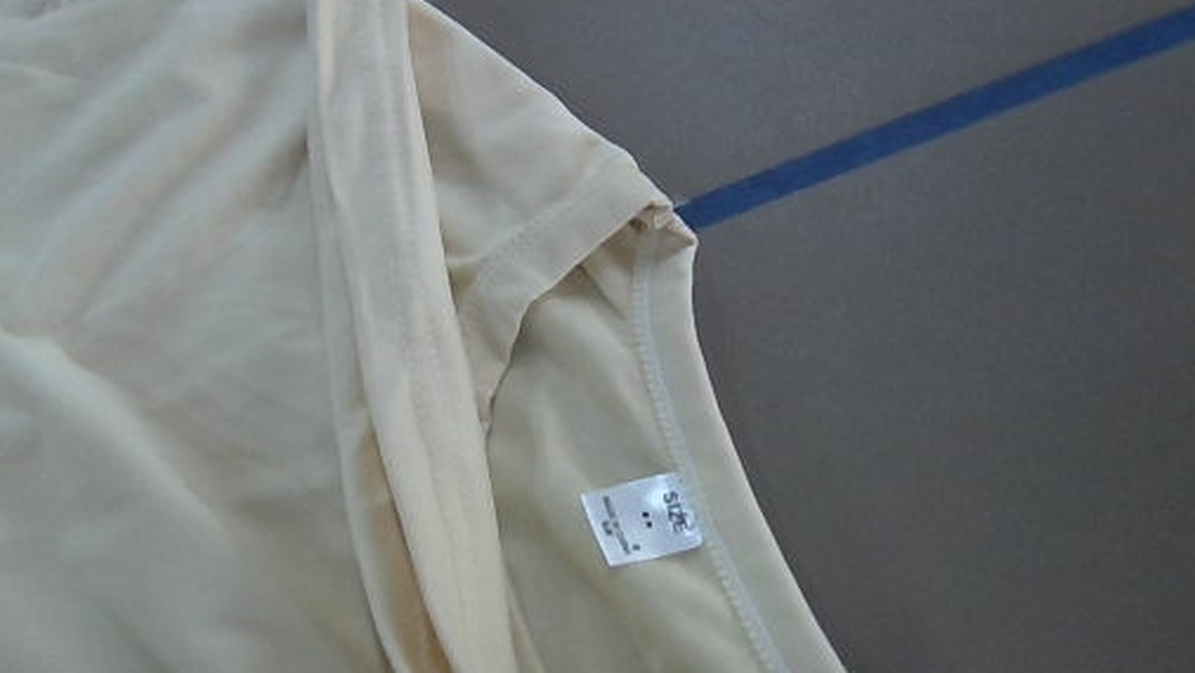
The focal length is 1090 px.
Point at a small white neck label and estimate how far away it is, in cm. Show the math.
Pixel: (643, 518)
Edges: (595, 531), (691, 507)
Size in the image = √((691 − 595)² + (531 − 507)²) = 99 px
Physical size ≈ 2.4 cm
Depth = focal length × physical size ÷ size in the image = 1090 × 2.4 ÷ 99 = 26.4 cm
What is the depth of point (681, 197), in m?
0.304
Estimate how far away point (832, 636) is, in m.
0.255
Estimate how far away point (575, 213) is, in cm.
29.1
